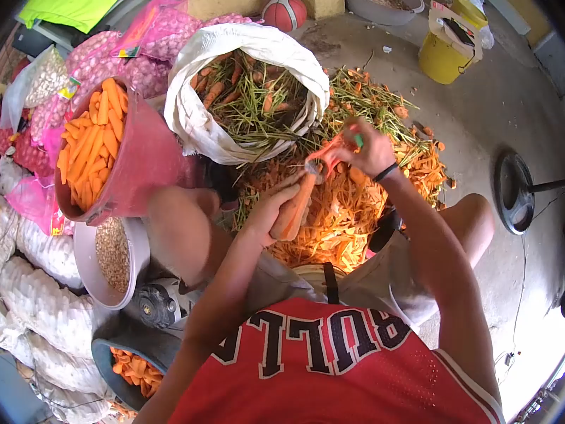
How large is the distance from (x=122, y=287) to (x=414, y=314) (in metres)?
1.29

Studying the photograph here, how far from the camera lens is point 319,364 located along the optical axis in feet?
0.77

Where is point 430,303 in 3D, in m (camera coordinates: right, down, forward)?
(0.272, 0.165, 0.305)

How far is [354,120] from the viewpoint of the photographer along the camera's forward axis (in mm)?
349

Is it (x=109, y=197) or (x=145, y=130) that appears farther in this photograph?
(x=145, y=130)

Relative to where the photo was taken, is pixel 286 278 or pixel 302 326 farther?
pixel 286 278

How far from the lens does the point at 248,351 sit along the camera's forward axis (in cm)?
24.7

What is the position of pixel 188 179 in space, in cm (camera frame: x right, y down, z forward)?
(-34.2, -11.8, 73.7)

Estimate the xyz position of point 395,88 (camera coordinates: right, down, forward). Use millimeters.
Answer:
(575, -632, 867)

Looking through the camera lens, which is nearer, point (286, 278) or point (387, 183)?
point (387, 183)

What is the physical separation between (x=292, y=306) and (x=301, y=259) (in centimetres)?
37.3

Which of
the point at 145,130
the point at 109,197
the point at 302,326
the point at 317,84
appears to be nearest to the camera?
the point at 302,326

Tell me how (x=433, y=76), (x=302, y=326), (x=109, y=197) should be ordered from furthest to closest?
(x=433, y=76) → (x=109, y=197) → (x=302, y=326)

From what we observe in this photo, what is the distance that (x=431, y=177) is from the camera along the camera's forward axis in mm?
781

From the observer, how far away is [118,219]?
93.7cm

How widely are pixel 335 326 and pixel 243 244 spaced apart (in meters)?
0.20

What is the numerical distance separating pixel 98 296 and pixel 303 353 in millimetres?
1192

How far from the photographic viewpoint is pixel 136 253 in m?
0.76

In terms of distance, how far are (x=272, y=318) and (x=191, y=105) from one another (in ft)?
1.98

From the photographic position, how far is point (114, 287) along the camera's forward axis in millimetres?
898

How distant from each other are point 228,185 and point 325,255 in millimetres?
478

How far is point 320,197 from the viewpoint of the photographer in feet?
1.95

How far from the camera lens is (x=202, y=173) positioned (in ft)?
2.83
